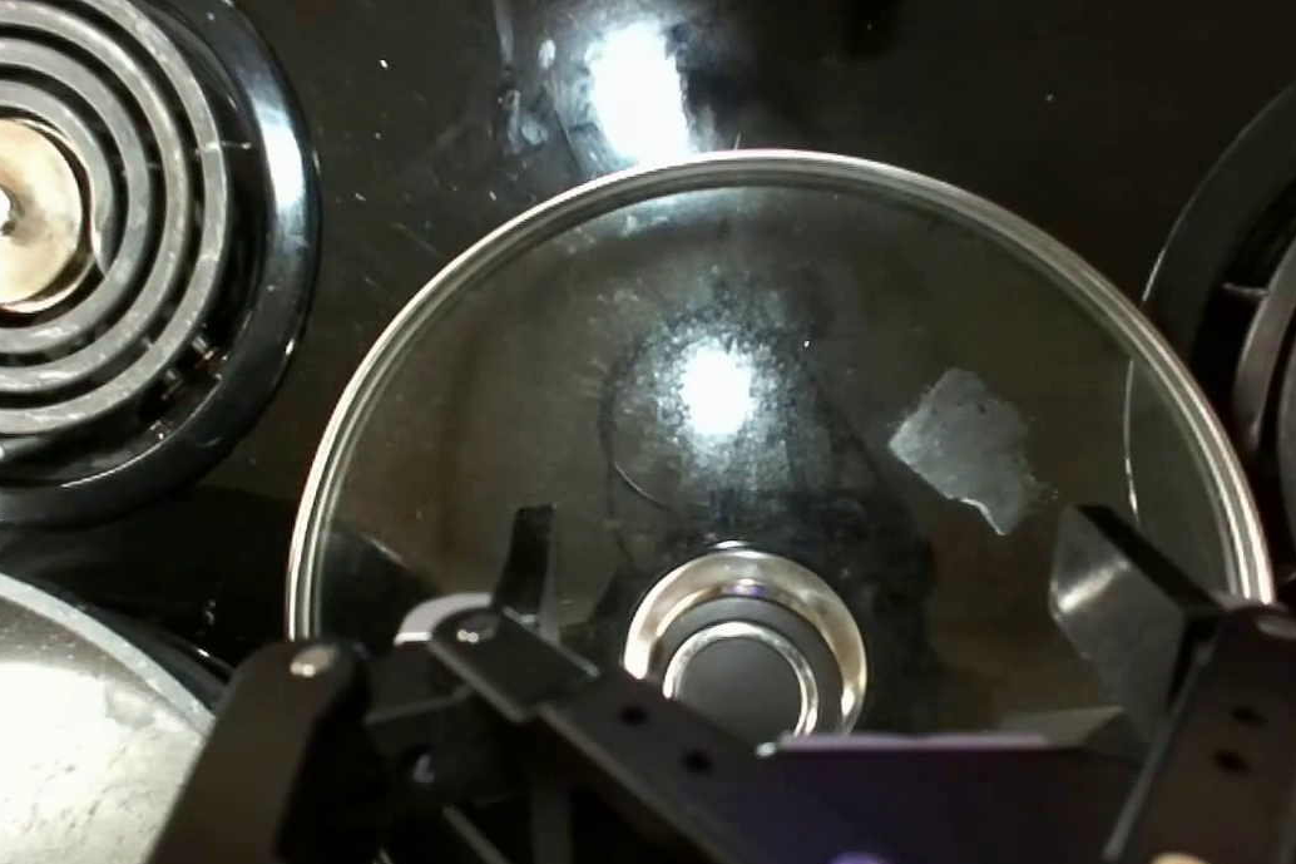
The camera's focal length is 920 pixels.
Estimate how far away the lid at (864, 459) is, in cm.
24.2
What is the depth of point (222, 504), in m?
0.280
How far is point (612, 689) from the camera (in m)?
0.096
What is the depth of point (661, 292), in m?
0.256
